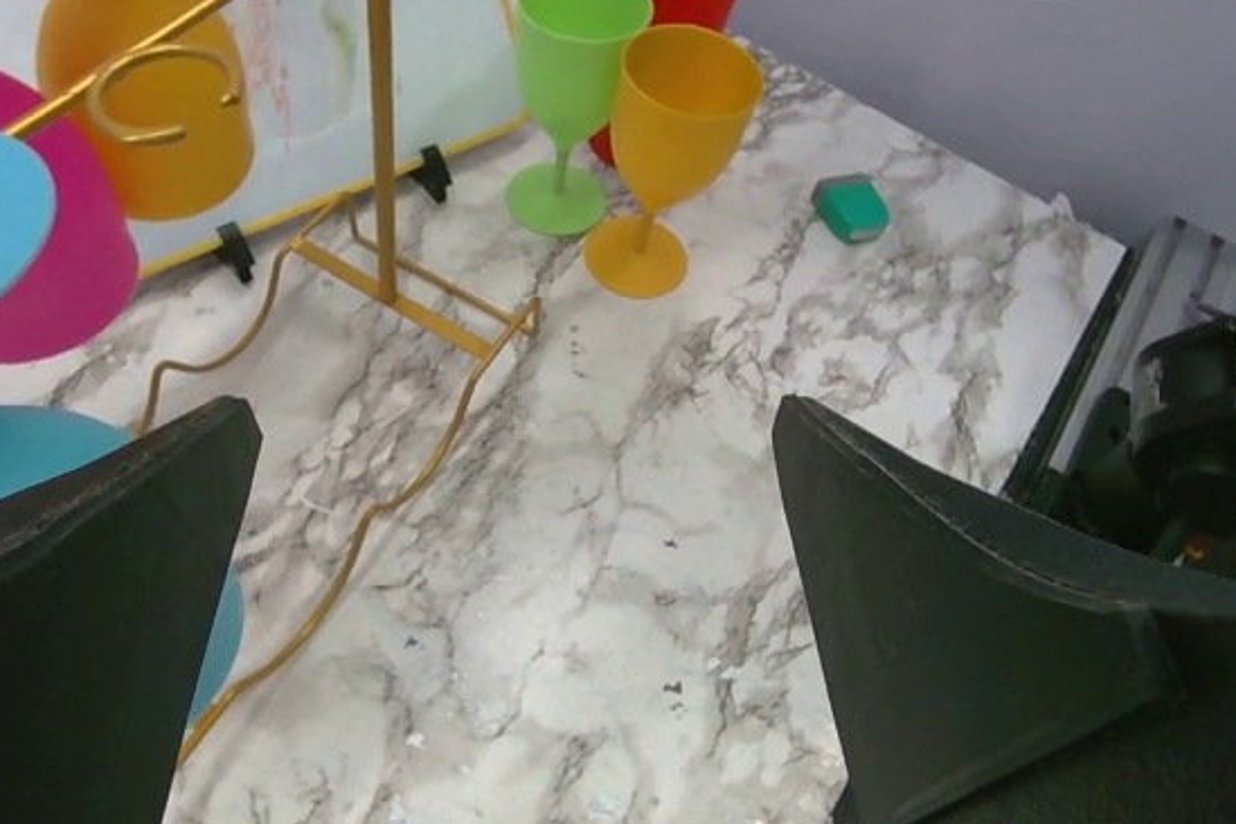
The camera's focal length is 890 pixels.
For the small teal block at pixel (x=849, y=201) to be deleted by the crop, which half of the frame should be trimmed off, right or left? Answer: right
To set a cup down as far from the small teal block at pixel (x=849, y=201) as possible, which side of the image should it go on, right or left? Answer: left
